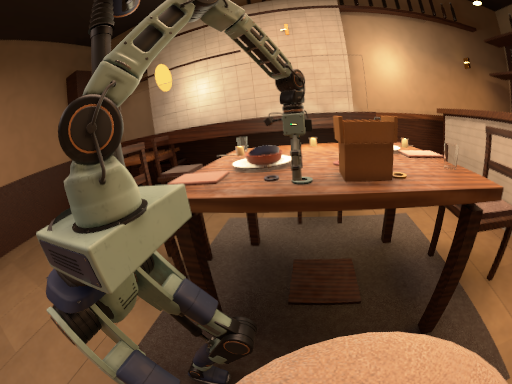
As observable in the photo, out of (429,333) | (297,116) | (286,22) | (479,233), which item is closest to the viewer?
(297,116)

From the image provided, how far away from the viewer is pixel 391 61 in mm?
2454

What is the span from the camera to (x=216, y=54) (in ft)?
9.305

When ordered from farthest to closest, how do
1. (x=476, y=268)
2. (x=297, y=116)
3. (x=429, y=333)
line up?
(x=476, y=268) > (x=429, y=333) > (x=297, y=116)

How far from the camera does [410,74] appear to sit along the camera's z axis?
2.438 m

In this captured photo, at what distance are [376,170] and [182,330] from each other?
1.196 metres

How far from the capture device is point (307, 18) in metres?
2.387

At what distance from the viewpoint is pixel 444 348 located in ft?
0.499

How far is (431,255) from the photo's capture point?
1.231 meters

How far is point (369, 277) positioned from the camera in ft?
4.018

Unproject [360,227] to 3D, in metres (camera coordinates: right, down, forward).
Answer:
(0.944, 0.321, 1.832)

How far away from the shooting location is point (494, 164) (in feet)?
2.790

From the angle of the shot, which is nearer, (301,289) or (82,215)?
(82,215)

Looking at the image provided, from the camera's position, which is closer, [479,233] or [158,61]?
[479,233]

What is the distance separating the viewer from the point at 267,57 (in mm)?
485

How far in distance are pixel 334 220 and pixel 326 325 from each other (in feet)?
4.003

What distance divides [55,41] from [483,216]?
5924mm

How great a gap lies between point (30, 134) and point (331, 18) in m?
4.993

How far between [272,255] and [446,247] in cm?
145.3

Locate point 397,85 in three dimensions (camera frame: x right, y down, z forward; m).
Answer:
(2.105, -1.584, 2.560)

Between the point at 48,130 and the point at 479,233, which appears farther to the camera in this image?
the point at 48,130

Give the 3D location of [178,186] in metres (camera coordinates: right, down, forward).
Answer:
(-0.162, -0.011, 0.443)

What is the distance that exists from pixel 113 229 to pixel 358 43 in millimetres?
3575
